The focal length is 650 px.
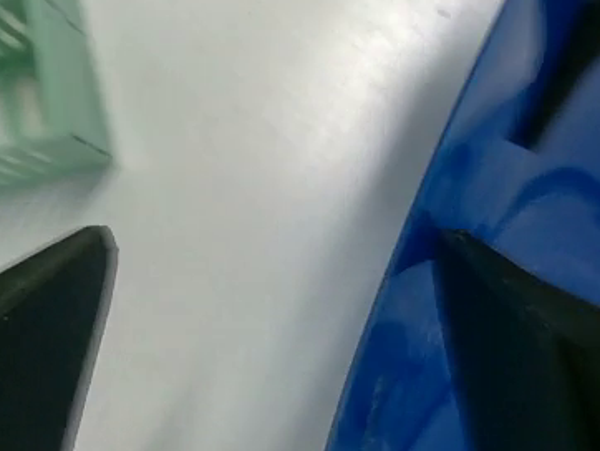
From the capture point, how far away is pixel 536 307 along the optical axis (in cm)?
10.7

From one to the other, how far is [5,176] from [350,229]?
0.200 metres

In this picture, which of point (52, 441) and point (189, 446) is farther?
point (189, 446)

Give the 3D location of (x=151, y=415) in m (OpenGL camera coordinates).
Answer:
(-0.088, -0.111, -0.391)

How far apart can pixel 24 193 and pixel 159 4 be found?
148 millimetres

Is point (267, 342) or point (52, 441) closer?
point (52, 441)

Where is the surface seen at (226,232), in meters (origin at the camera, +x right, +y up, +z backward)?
(-0.045, -0.004, -0.397)

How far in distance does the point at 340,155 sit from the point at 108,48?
0.539 feet

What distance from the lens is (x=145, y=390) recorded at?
0.392 metres

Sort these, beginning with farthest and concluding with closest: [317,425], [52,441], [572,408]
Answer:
[317,425] → [52,441] → [572,408]

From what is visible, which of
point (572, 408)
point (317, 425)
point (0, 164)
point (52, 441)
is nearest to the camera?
point (572, 408)

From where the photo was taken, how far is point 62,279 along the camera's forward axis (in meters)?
0.132

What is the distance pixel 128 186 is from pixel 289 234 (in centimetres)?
10.4

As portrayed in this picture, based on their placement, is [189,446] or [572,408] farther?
[189,446]

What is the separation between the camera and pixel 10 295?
0.112 metres

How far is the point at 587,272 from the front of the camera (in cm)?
35.7

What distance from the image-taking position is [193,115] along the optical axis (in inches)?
15.89

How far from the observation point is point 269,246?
0.396 metres

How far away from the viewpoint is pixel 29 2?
323 mm

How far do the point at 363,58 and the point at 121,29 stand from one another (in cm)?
15.7

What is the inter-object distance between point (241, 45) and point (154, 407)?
0.745 feet

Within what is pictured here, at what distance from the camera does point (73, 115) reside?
32.5 cm

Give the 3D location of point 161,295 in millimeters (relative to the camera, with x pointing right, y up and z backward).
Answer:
(-84, -42, -396)
